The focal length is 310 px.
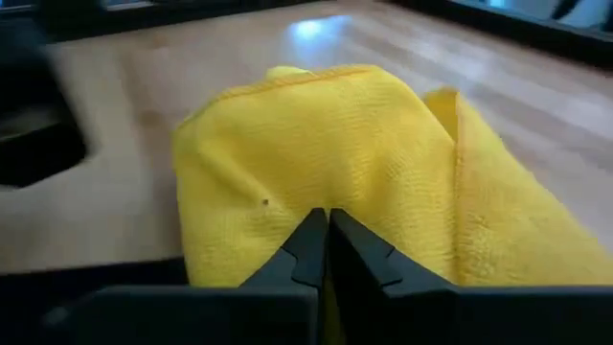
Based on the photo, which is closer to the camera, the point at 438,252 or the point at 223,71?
the point at 438,252

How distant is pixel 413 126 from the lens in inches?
5.57

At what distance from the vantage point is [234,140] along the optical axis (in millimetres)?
131

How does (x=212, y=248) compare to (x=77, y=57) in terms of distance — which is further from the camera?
(x=77, y=57)

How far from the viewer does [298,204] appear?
0.403 feet

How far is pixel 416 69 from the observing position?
9.76 inches

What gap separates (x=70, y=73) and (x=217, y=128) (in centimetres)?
18.6

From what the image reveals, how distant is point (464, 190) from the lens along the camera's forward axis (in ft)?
0.42

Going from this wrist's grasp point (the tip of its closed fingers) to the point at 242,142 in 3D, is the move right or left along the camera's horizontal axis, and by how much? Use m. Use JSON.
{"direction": "left", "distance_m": 0.037}

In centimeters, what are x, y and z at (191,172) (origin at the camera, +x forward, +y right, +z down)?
(13.1, -4.8, 0.0)

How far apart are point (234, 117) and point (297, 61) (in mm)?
141

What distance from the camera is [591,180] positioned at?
0.15 m

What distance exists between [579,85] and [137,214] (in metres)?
0.31

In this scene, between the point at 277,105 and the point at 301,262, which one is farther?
the point at 277,105

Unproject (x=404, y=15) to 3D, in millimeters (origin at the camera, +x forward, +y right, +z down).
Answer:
(353, 113, -180)

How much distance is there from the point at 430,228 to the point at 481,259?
0.069ft

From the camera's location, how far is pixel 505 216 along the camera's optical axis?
0.12 meters

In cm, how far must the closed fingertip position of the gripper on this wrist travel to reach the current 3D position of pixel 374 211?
2.0

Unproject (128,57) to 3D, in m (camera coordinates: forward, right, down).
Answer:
(0.258, -0.148, -0.096)

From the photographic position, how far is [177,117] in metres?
0.19

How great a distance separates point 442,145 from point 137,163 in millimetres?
151

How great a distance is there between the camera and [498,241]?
0.12 m

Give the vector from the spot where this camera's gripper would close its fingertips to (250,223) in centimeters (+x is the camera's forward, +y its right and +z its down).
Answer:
(0.7, -3.1, 0.0)

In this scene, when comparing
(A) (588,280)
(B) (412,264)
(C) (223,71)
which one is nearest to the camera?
(B) (412,264)

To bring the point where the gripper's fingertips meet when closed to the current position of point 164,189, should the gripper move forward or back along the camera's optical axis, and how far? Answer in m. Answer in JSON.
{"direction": "forward", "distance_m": 0.039}

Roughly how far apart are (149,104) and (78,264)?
0.12m

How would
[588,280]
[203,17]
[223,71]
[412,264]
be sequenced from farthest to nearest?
[203,17], [223,71], [588,280], [412,264]
